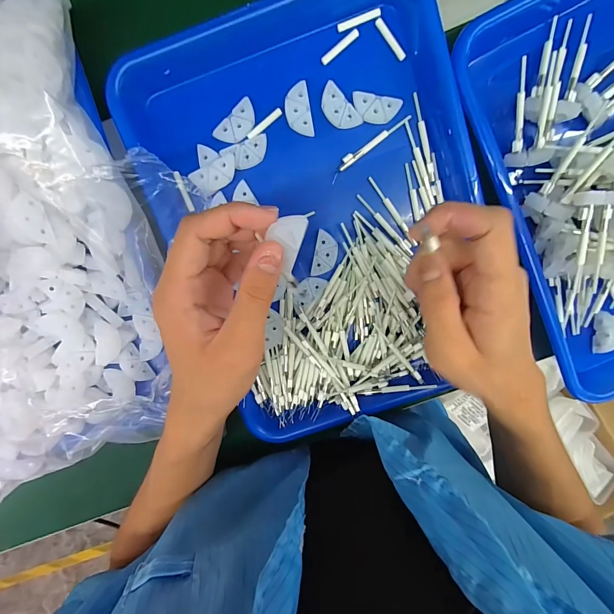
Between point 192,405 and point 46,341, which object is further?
point 46,341

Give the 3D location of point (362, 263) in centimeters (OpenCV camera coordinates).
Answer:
(4.7, -3.7, 28.8)

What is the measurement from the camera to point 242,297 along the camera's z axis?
0.589 ft

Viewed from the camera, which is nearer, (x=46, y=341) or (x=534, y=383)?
(x=534, y=383)

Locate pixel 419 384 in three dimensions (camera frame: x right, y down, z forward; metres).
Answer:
(0.100, 0.069, 0.297)

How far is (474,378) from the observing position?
20.9 centimetres

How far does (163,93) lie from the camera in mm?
264

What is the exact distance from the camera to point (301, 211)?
0.29m

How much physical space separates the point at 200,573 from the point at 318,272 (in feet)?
0.74

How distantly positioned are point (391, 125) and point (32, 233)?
0.29 meters

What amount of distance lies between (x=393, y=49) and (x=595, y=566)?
37.8 centimetres

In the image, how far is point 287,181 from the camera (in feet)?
0.93

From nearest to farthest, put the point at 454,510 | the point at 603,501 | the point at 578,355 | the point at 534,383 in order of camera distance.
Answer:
the point at 454,510
the point at 534,383
the point at 578,355
the point at 603,501

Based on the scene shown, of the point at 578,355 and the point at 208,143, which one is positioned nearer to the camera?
the point at 208,143

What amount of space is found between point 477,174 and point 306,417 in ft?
0.82

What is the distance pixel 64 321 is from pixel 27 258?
0.182ft

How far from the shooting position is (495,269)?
17.8cm

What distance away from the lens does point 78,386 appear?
29.3 centimetres

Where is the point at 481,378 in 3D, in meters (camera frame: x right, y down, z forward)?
(0.108, 0.044, 0.208)

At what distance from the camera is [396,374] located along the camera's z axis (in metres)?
0.31

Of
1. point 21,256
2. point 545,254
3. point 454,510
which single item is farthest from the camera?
point 545,254

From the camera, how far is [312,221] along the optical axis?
290 mm

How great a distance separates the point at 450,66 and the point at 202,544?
374 mm
